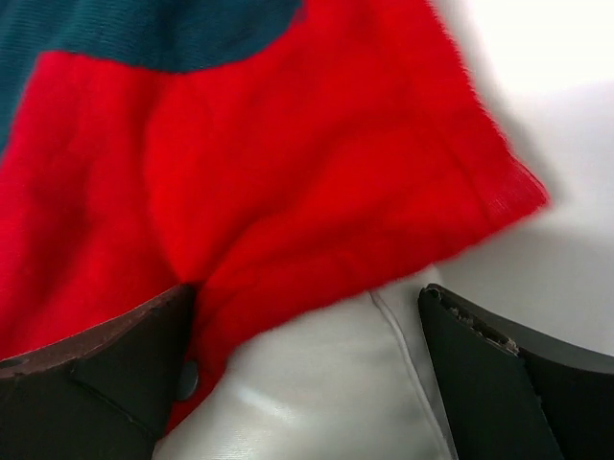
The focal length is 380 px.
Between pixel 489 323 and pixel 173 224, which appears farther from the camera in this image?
pixel 173 224

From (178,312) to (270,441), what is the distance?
0.05 meters

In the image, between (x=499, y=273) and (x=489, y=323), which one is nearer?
(x=489, y=323)

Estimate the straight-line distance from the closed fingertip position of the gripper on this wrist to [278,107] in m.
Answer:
0.07

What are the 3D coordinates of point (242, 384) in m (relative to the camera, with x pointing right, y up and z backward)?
(-0.024, -0.053, -0.131)

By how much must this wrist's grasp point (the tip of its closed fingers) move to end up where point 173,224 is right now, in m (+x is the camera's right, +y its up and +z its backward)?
(-0.055, 0.026, -0.006)

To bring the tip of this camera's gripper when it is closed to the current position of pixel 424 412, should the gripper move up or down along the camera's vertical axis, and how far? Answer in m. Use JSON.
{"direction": "down", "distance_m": 0.037}

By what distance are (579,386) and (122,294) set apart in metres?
0.15

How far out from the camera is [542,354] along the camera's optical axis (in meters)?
0.08

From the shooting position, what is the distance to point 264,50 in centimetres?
16.2

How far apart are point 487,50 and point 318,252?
4.38 inches

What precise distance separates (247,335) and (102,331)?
5.1cm

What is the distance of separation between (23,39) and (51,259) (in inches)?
4.39

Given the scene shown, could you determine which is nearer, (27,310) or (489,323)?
(489,323)

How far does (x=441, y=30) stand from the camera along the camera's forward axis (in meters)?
0.15

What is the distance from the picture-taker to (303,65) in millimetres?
157

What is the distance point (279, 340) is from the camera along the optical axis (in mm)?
135

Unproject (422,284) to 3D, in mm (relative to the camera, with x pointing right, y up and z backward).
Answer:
(42, -20, -143)

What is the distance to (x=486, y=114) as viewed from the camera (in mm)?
140

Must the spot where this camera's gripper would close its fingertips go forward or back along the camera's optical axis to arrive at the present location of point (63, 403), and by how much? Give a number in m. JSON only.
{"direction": "back", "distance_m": 0.079}

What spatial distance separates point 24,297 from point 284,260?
0.11 metres

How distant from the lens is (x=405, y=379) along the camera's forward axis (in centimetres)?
12.8

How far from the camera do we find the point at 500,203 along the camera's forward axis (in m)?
0.13

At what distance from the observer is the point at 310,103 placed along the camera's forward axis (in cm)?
15.2

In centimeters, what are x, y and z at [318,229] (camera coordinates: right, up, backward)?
(0.2, 0.1, -14.0)
